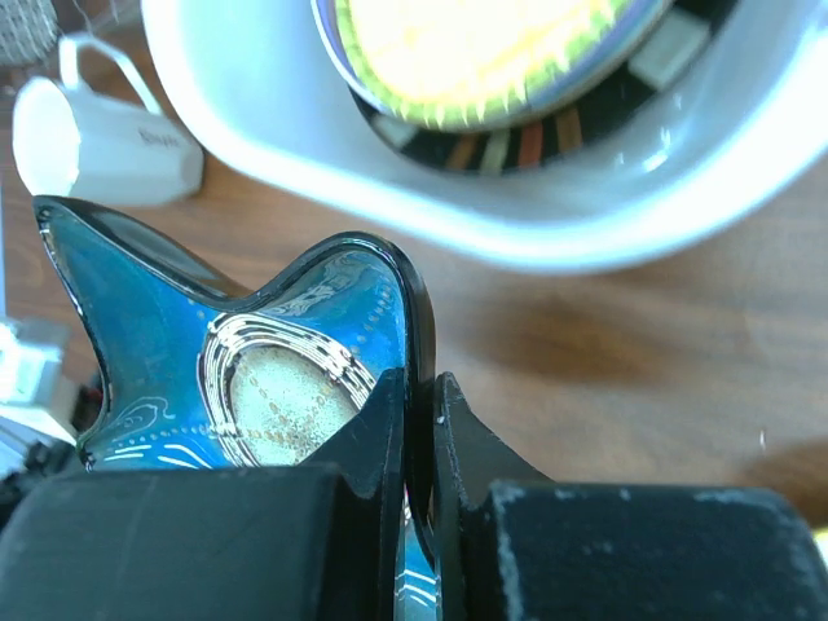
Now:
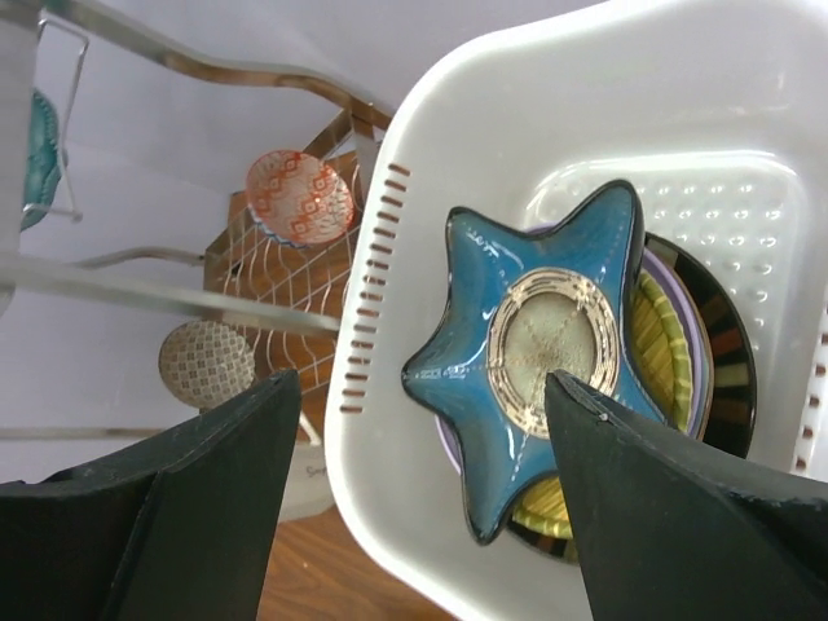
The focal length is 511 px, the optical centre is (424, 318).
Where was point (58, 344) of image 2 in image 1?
out of view
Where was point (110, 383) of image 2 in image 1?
out of view
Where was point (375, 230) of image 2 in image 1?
out of view
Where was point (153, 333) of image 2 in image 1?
out of view
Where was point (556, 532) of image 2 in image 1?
[481, 114]
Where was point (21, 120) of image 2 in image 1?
out of view
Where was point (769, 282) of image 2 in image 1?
out of view
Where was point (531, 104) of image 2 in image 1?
out of view
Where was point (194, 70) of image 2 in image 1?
out of view
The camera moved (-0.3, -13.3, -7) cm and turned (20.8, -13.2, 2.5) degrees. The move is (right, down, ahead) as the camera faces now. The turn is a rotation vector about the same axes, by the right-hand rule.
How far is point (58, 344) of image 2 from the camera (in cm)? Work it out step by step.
Same point in image 1: out of view, so can't triangulate
Estimated depth ≈ 70.2 cm
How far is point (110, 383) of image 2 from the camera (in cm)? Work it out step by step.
Same point in image 1: out of view, so can't triangulate
Estimated depth ≈ 74.8 cm
